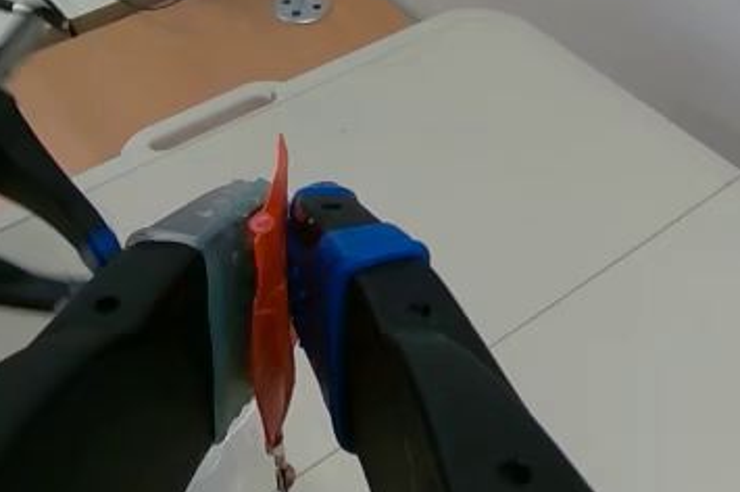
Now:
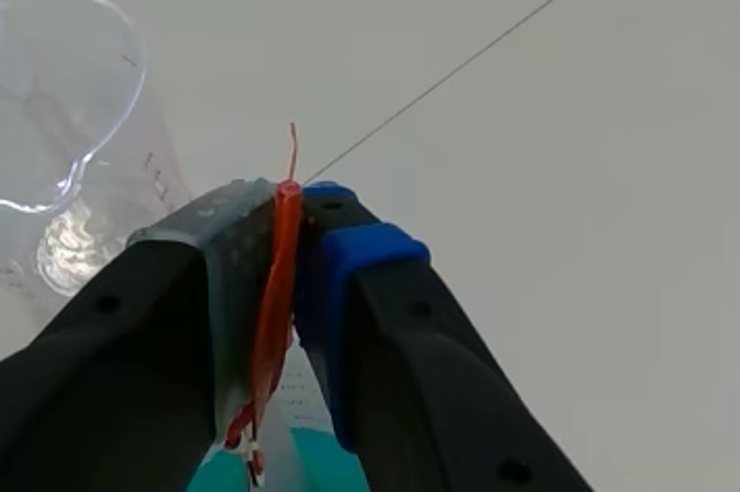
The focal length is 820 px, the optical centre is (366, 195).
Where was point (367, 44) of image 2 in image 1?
hidden
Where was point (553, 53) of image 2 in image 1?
[549, 352]
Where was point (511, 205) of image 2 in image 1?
hidden
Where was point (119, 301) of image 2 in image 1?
on the gripper
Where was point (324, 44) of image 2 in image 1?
hidden
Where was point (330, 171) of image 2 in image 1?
hidden
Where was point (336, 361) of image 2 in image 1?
on the gripper
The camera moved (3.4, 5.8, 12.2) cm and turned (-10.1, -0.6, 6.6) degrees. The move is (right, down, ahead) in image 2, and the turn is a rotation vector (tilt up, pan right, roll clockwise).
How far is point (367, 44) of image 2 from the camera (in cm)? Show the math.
In image 1: hidden, so can't triangulate
Depth by eye ≈ 37.8 cm
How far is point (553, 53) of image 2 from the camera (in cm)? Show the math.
In image 1: (549, 352)
Lens distortion: small
Without the rotation = (549, 352) rotated by (10.1, 0.6, -6.6) degrees = (563, 184)
Parallax in y = 184 − 53 = 131 px
Pixels from centre = 184 − 195 = -11 px
Depth = (focal length × move down − pixels from centre × move ahead) ÷ parallax = (820 × 5.8 − (-11) × 12.2) ÷ 131 = (4756 − (-134.2)) ÷ 131 = 4890.2 ÷ 131 = 37.3 cm
